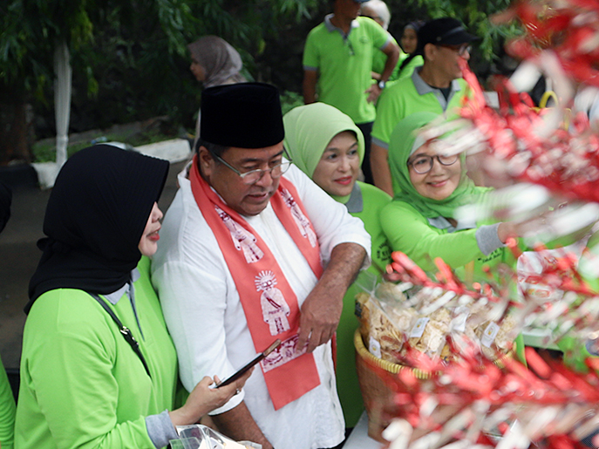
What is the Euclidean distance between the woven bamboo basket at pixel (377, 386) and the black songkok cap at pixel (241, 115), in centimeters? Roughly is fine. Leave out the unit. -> 76
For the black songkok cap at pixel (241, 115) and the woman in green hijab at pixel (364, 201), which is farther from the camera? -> woman in green hijab
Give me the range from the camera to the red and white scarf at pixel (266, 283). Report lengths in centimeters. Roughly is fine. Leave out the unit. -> 233
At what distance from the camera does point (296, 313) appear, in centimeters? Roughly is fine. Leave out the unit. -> 239
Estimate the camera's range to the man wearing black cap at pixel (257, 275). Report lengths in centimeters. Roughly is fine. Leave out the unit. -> 232
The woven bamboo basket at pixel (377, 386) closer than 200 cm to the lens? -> nope
